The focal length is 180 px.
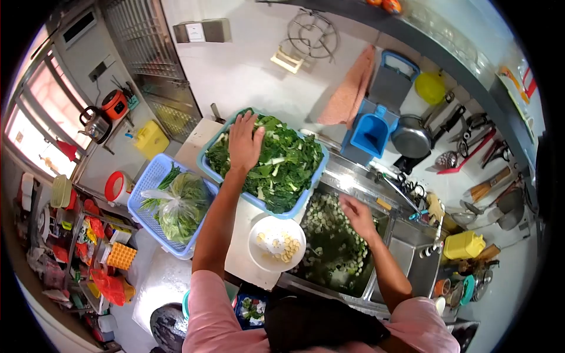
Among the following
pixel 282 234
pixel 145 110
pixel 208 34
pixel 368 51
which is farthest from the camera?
pixel 145 110

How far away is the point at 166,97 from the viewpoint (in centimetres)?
127.6

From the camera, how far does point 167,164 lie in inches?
31.90

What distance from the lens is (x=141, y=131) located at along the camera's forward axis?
5.027 ft

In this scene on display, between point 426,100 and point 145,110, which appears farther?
point 145,110

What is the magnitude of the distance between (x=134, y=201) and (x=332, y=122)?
3.080 ft

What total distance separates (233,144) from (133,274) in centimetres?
210.4

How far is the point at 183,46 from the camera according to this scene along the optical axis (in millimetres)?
557

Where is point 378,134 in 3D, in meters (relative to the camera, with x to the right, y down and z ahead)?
(0.363, -0.152, 0.546)

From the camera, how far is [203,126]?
3.029 ft

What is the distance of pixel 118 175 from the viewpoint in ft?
4.352

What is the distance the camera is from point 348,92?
0.440 metres

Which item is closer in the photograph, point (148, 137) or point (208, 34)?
point (208, 34)

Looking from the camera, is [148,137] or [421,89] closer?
[421,89]

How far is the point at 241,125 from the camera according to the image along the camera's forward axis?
19.03 inches

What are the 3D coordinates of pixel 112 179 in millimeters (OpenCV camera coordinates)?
(-1722, 14, 1329)

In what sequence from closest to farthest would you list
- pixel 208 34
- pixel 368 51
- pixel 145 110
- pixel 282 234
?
pixel 368 51
pixel 208 34
pixel 282 234
pixel 145 110

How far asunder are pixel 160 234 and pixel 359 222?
76.0 cm

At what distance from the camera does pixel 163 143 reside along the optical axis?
1.734m

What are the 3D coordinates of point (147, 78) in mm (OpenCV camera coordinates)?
(-1277, -998, 1258)

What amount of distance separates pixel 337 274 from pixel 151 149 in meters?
1.999

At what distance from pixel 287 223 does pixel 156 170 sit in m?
0.692

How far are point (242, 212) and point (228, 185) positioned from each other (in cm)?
38.7
